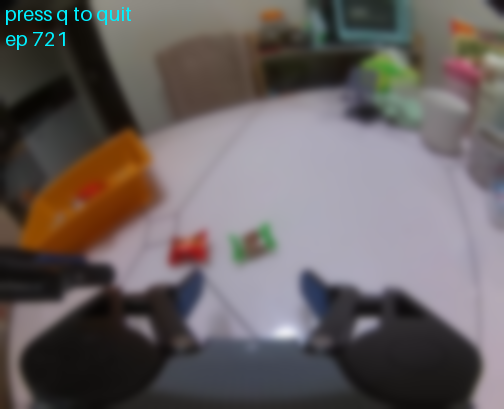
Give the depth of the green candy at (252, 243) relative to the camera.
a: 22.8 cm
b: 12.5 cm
a
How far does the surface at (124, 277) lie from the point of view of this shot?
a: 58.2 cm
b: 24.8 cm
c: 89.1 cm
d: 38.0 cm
b
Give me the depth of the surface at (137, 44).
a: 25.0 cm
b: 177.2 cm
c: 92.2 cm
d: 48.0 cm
c
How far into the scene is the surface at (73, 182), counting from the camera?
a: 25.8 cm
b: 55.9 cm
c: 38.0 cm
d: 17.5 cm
c
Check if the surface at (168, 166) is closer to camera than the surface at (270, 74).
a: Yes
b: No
a
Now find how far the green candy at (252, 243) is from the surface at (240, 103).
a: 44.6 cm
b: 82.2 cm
a
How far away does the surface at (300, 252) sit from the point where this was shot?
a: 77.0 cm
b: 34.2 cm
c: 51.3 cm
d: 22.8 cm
d
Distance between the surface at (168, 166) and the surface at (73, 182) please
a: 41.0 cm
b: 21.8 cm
b
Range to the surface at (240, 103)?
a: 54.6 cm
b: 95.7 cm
a
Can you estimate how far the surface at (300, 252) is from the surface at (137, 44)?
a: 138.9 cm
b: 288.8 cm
a
